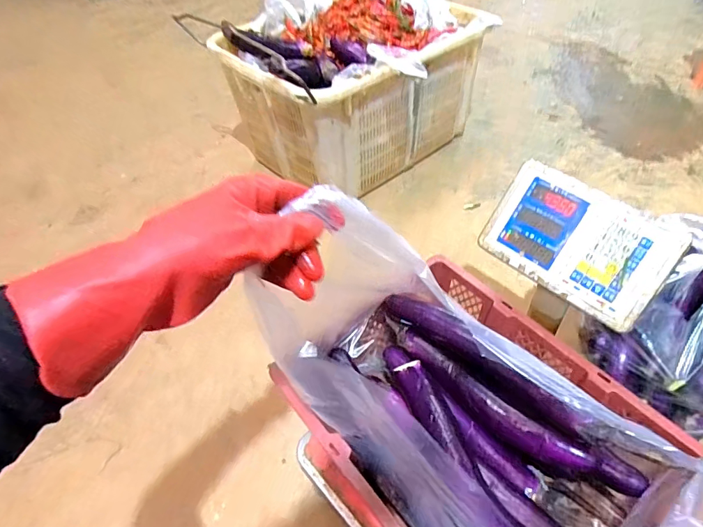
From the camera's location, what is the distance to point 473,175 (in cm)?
120.2

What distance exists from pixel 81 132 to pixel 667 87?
1.991m

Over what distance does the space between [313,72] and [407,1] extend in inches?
14.68

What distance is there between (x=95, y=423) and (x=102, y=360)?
0.666 metres

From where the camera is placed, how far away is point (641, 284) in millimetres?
502

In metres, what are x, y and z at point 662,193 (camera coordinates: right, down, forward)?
(0.841, -0.189, 1.070)

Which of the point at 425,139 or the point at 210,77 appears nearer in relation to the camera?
the point at 425,139

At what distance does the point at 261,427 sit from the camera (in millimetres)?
787

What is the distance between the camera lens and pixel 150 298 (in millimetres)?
245

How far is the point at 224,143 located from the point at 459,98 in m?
0.702

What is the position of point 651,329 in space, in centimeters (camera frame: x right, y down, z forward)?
(42.0, 9.2, 55.8)

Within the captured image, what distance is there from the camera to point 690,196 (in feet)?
3.423

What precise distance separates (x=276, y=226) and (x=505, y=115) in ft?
4.456

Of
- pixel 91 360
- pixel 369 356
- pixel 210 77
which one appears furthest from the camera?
pixel 210 77

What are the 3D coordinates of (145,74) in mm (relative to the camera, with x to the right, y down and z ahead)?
(-728, -680, 1650)

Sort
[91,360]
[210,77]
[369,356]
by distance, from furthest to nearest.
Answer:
[210,77], [369,356], [91,360]

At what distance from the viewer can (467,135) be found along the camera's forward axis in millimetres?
1343

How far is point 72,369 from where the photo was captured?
0.752ft

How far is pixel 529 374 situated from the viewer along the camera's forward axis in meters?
0.373

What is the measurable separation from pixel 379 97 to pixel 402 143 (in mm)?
186

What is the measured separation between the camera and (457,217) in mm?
1097

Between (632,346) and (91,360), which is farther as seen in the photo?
(632,346)

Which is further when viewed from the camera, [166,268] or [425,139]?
[425,139]
